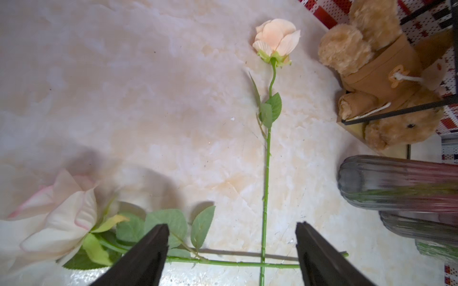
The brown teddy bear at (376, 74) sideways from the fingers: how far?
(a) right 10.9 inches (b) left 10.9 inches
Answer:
(a) right 10.9 inches
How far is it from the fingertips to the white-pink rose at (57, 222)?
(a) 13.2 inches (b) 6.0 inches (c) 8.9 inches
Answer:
(b) 6.0 inches
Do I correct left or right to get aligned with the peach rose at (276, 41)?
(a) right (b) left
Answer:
(a) right
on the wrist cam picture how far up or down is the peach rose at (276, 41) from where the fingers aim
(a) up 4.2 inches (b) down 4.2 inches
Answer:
(a) up 4.2 inches
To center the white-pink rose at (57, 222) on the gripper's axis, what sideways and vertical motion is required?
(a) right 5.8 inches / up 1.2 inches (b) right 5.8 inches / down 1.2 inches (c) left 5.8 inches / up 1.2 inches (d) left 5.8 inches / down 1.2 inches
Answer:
(d) left 5.8 inches / down 1.2 inches
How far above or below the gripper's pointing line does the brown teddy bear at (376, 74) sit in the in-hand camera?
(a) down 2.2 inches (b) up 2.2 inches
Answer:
(b) up 2.2 inches
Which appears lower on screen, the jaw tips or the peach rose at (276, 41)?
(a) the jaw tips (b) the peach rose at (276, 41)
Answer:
(a) the jaw tips
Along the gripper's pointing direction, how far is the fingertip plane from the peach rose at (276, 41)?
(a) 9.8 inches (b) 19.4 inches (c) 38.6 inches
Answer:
(a) 9.8 inches
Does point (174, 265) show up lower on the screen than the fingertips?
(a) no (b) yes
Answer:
(b) yes
